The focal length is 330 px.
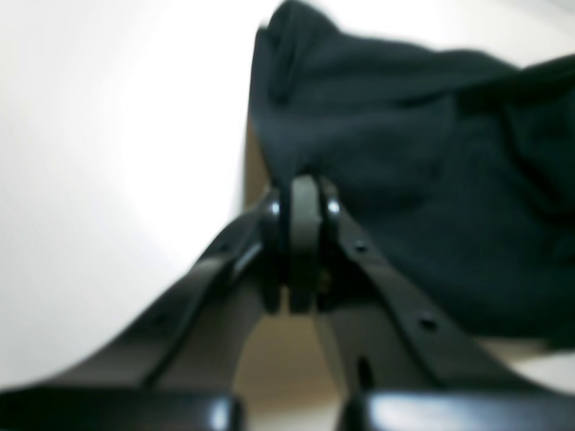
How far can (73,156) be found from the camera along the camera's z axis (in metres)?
0.220

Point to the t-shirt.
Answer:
[442, 180]

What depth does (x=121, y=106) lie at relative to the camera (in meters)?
0.243

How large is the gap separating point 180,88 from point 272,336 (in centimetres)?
20.1

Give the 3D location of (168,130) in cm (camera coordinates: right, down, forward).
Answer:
(-8.9, -6.3, 24.4)

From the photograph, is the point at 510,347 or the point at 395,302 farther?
the point at 510,347

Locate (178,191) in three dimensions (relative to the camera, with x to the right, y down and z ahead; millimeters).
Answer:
(-75, -16, 227)

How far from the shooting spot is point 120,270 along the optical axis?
0.656 feet

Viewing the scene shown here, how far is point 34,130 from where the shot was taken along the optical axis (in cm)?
22.1

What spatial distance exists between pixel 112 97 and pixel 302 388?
0.242 metres

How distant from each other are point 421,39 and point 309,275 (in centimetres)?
37.2

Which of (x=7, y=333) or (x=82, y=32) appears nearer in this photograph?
(x=7, y=333)

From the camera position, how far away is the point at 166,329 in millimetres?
60

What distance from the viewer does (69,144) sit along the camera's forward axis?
0.223 m

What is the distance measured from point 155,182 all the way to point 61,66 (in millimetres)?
119

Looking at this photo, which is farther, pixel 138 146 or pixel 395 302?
pixel 138 146

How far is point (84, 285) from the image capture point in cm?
19.3

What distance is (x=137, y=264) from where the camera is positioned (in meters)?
0.203
